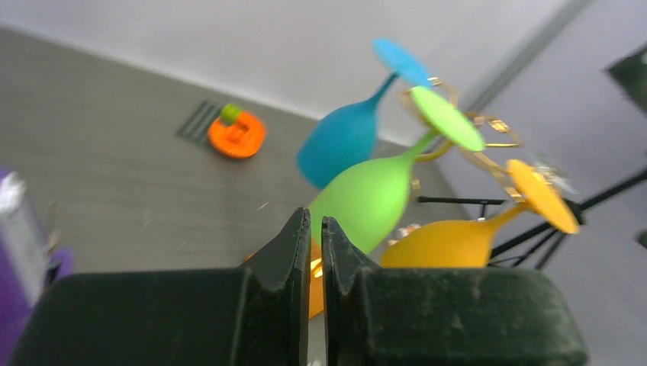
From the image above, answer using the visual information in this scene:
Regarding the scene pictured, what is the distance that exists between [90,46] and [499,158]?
105.5 centimetres

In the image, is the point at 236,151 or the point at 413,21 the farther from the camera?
the point at 413,21

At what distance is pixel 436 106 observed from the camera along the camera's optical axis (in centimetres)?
27.2

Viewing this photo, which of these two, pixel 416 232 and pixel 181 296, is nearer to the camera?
pixel 181 296

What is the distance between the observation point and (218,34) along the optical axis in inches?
27.05

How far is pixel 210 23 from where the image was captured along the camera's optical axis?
0.666 m

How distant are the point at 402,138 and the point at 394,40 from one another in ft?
1.155

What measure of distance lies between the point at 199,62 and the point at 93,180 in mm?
373

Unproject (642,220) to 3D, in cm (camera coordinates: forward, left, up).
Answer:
(70.1, -68.6, -7.9)

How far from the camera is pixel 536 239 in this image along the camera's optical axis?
0.857 meters

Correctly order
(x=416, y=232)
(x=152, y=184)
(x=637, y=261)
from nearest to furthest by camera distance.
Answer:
(x=416, y=232), (x=152, y=184), (x=637, y=261)

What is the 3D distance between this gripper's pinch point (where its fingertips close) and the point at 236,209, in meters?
0.430

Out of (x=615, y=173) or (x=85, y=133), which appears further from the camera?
(x=615, y=173)

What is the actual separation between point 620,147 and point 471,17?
1.520ft

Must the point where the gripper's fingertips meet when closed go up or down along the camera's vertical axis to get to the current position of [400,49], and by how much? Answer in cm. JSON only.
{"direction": "up", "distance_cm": 16.4}

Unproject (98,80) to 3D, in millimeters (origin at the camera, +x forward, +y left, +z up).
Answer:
(590, 406, 187)

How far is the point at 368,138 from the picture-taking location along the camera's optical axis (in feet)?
1.232

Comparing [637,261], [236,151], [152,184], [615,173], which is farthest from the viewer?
[615,173]

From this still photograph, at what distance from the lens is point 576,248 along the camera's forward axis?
31.01 inches

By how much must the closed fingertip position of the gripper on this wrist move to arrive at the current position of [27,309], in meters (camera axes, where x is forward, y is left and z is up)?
(0.115, 0.236, -0.084)

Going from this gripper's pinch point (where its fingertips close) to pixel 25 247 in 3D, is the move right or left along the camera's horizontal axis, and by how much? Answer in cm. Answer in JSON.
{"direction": "left", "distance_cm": 21.2}

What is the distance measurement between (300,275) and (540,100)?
1047 mm

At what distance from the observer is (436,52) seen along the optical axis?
34.37 inches

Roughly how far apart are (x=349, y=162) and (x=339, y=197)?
0.276ft

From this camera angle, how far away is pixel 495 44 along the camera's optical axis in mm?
907

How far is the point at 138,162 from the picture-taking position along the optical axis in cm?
51.6

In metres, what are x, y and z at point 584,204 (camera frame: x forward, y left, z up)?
(0.658, -0.528, -0.042)
